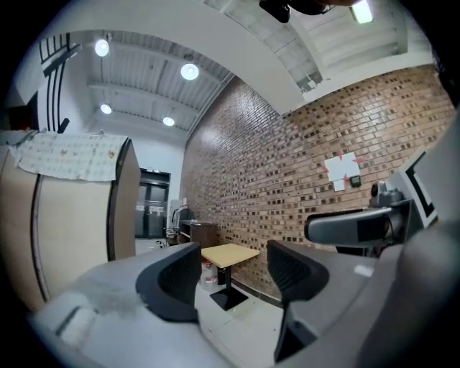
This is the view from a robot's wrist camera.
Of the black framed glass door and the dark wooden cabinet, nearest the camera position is the dark wooden cabinet.
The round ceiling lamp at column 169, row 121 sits four hundred eleven centimetres from the camera.
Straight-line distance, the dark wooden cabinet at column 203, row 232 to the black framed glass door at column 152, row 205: four hundred two centimetres.
